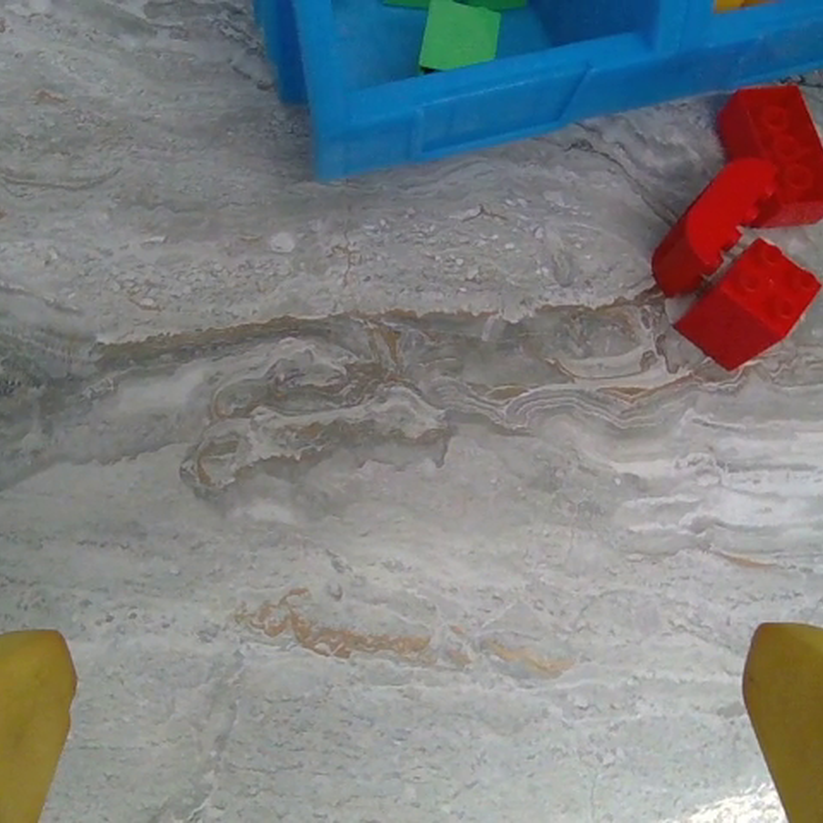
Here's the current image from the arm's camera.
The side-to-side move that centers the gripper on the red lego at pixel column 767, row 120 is 166 mm to the right.
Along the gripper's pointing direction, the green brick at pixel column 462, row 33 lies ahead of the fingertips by 261 mm.
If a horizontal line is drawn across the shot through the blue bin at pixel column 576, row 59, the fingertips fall below it.
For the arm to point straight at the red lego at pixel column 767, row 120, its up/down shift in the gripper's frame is 61 mm up.
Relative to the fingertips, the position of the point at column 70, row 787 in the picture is lower.
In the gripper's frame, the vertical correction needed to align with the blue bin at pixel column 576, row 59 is 84 mm up.
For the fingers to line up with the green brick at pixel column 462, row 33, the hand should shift 24 mm to the right.
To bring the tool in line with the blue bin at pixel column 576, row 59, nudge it right.
